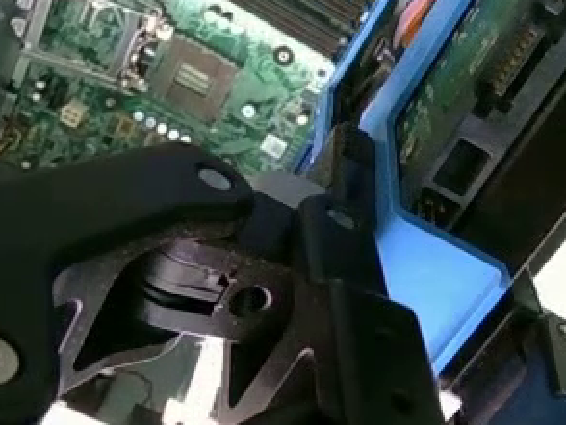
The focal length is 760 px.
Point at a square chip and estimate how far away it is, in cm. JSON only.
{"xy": [195, 75], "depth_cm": 42.8}
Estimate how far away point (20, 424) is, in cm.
6.4
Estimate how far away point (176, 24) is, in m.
0.415
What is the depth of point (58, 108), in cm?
44.0
